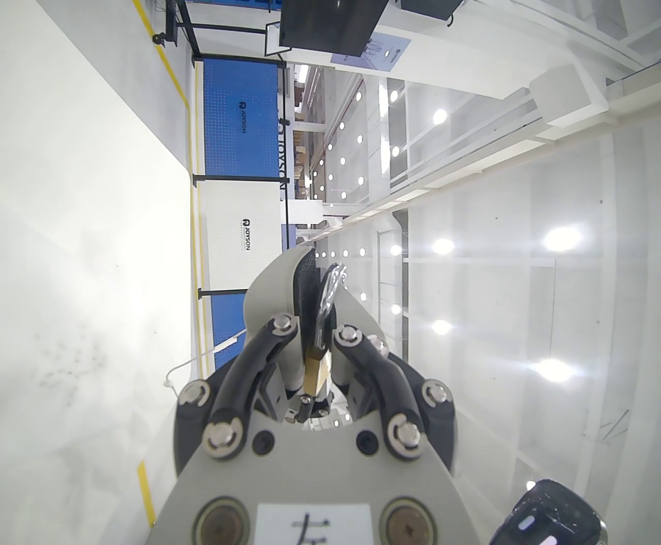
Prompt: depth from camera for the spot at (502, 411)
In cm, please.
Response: 399.6 cm

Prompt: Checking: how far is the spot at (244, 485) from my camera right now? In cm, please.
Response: 5.1 cm

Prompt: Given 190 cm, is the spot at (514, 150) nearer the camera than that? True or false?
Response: false

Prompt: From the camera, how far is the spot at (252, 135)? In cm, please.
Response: 314.8 cm

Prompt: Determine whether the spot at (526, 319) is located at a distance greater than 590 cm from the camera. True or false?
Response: false

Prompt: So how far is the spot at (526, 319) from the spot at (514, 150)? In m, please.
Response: 2.591 m

